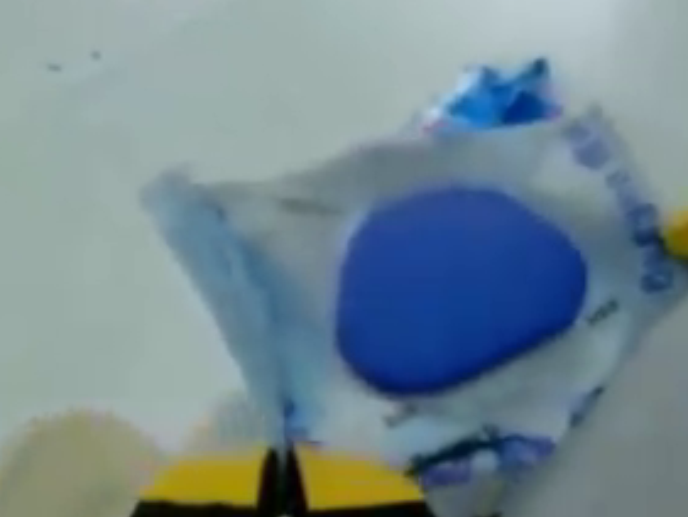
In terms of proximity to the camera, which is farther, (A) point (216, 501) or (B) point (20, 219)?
(B) point (20, 219)

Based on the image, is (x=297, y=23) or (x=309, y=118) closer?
(x=309, y=118)

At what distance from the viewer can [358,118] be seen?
35.3cm

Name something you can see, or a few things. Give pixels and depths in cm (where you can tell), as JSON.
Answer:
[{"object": "white table", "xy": [33, 145], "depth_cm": 30.2}, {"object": "clear plastic bag", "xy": [437, 300]}]

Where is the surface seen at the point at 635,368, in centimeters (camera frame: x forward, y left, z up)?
(27.4, -17.7, -6.7)

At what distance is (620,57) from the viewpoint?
47.1cm

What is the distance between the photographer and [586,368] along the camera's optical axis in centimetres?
17.7

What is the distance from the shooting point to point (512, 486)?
230mm

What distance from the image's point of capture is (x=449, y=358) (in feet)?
0.536

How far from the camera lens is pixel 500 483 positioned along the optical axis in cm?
23.0

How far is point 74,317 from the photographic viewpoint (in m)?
0.244

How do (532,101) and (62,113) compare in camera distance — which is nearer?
(62,113)

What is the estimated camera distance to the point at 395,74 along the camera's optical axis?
1.270 feet

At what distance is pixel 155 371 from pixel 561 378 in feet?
0.595

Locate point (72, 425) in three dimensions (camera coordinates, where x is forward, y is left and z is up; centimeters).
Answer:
(14.1, 8.3, -5.4)

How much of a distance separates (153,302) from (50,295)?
2.35 inches

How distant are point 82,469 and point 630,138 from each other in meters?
0.449

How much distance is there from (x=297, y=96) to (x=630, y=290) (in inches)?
10.11
